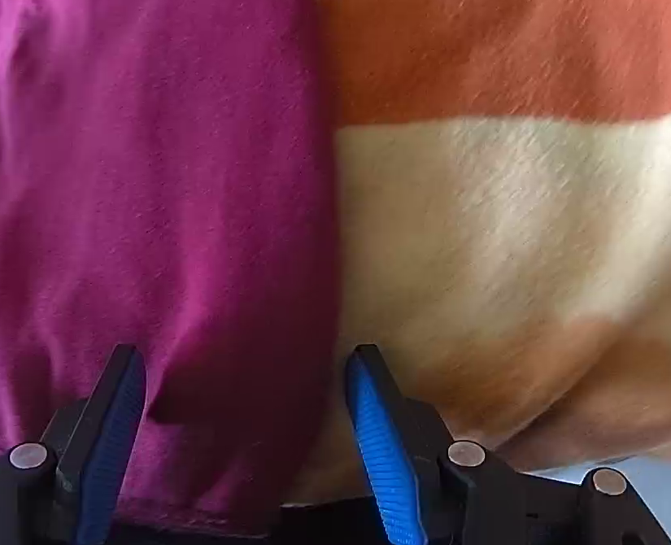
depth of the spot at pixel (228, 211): 13 cm
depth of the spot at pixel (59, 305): 15 cm
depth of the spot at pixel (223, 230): 13 cm
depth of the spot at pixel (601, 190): 11 cm
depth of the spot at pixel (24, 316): 15 cm
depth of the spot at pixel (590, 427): 11 cm
